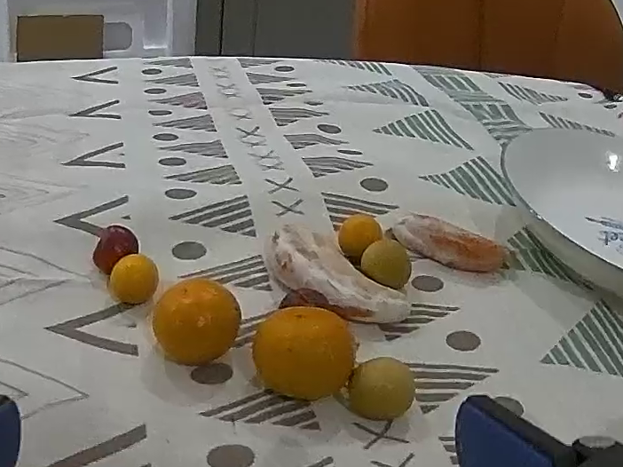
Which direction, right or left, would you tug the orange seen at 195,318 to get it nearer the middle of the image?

right

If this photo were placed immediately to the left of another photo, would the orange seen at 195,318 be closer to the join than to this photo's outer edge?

no

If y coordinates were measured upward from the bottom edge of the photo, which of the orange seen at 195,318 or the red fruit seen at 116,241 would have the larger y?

the red fruit

